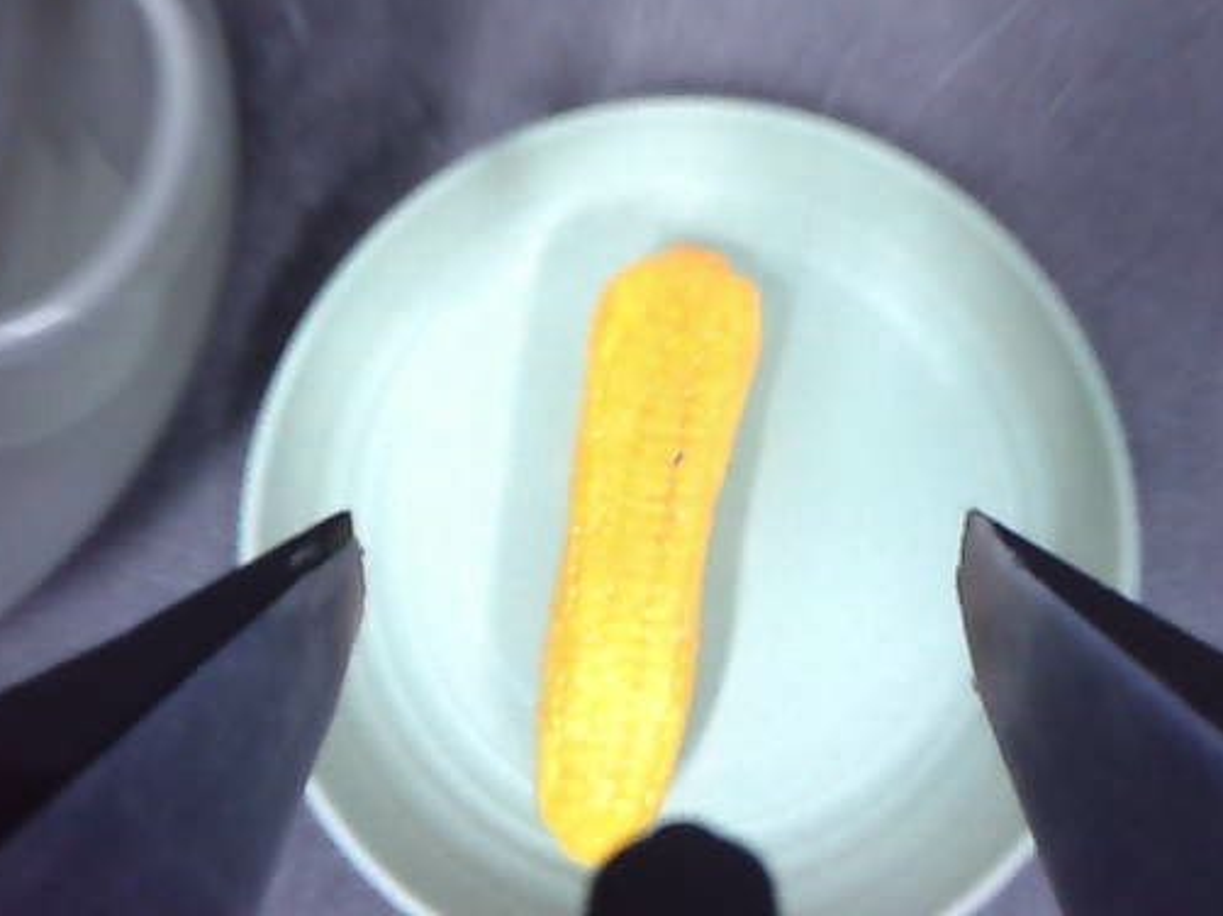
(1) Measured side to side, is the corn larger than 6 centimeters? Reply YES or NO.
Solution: NO.
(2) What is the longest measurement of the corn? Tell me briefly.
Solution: End to end, the corn spans about 13.7 centimeters.
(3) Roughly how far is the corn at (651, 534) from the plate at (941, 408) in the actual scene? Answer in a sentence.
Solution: The estimated distance from the plate to the corn is 8.6 centimeters.
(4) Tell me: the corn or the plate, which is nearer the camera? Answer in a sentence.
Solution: For the corn versus the plate, closer to the camera is the corn.
